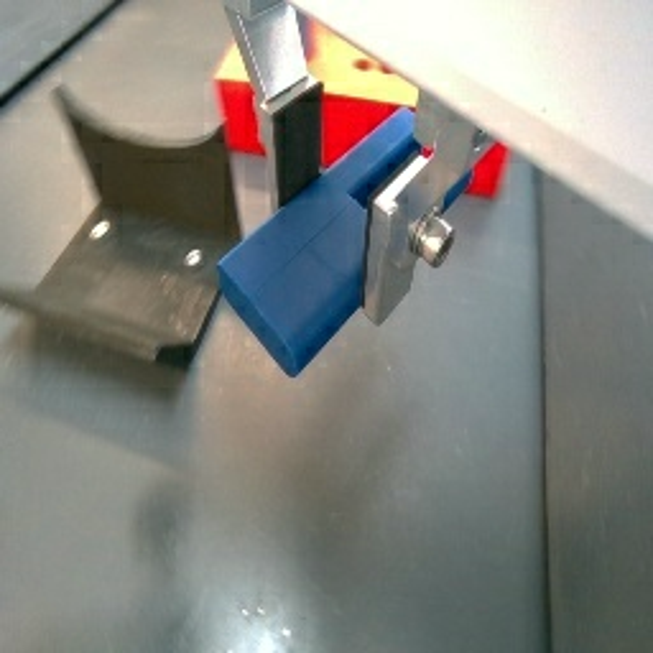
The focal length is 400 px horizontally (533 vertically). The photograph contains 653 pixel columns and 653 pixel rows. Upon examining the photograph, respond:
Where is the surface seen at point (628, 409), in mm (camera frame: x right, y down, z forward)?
(146, 29, 186)

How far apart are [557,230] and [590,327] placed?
76 millimetres

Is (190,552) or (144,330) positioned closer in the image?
(190,552)

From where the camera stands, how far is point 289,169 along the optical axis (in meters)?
0.139

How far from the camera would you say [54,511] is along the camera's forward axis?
0.203m

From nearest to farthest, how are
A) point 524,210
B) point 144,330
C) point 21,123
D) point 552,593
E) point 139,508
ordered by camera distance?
point 552,593, point 139,508, point 144,330, point 524,210, point 21,123

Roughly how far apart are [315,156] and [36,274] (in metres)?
0.244

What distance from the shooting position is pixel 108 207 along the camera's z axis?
0.301m

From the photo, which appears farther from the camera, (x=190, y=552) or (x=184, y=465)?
(x=184, y=465)

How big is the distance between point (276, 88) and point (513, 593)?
0.629ft

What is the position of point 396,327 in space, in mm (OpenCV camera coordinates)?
(50, 1, 257)

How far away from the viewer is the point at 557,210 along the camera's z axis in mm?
286

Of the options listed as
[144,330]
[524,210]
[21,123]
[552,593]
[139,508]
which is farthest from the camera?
[21,123]

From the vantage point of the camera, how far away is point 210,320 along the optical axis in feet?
0.854

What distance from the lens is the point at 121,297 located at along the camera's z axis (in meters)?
0.261

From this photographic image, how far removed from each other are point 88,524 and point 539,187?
35.4 cm

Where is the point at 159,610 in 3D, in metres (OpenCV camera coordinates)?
(-0.074, 0.099, 0.182)

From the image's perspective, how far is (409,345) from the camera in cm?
25.0

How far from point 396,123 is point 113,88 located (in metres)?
0.357

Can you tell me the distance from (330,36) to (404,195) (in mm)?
285

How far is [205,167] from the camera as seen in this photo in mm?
252

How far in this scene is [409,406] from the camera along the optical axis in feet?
0.754

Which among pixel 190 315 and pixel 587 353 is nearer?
pixel 587 353
